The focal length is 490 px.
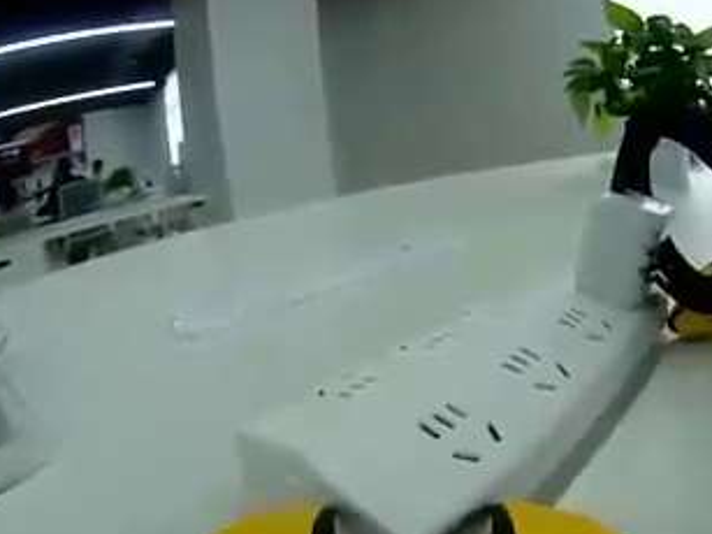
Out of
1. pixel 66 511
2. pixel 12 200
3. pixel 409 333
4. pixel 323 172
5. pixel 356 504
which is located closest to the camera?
pixel 356 504

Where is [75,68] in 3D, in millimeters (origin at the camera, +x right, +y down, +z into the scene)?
(-3074, -2133, 4377)

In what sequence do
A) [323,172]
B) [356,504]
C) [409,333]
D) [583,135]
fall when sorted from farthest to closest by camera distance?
[323,172] > [583,135] > [409,333] > [356,504]

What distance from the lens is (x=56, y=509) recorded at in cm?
15.7

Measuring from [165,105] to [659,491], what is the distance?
5564 millimetres

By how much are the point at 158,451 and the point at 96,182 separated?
4.145m

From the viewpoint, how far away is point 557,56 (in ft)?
7.004

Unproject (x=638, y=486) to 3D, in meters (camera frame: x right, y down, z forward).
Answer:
(0.091, 0.072, 0.130)

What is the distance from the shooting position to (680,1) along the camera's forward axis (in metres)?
1.623

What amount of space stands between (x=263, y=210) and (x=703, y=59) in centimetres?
229.9

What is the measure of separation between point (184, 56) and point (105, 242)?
1881 millimetres

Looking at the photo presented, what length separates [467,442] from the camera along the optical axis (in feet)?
0.407

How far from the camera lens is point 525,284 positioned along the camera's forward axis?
1.124 feet

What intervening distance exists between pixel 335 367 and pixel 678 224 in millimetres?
436

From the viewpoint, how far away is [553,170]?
107.7 cm

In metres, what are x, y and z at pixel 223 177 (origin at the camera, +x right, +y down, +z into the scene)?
(-0.721, -0.482, 2.573)

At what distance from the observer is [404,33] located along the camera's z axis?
2.867m

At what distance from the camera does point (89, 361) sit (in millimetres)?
318

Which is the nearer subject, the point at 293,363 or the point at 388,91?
the point at 293,363

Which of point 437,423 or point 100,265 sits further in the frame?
point 100,265

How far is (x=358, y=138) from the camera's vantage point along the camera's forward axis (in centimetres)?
344.5

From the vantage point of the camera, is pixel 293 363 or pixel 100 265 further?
pixel 100 265

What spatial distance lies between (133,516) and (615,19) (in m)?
1.049
